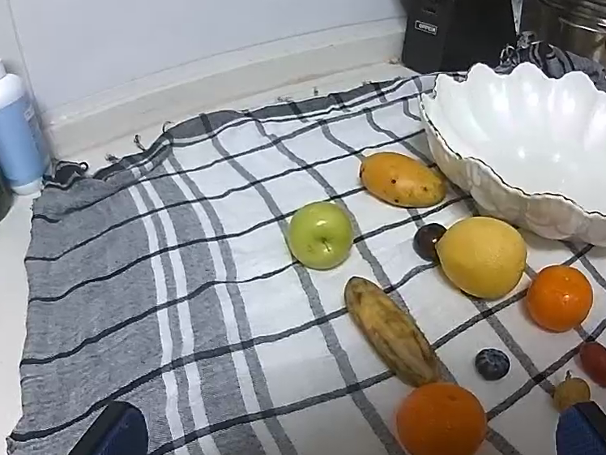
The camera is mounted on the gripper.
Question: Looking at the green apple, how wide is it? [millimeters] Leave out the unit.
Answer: 46

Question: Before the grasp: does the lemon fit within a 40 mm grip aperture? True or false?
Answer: false

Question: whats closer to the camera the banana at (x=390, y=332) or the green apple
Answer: banana

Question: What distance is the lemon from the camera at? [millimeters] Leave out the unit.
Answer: 320

